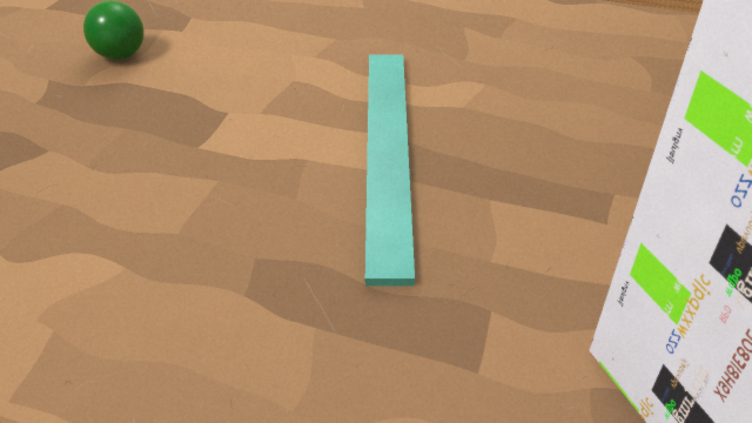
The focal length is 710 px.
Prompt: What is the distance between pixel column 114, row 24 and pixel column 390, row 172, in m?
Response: 0.240

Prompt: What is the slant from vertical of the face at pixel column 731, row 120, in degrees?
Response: 0

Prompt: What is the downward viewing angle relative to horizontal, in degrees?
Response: 42

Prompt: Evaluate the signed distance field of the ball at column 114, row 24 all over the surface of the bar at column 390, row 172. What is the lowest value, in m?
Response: 0.170

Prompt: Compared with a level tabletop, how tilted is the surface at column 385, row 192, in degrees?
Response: 0

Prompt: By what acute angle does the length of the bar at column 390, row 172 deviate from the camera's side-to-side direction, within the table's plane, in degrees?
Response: 90

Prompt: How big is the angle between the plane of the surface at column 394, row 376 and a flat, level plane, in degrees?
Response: 0

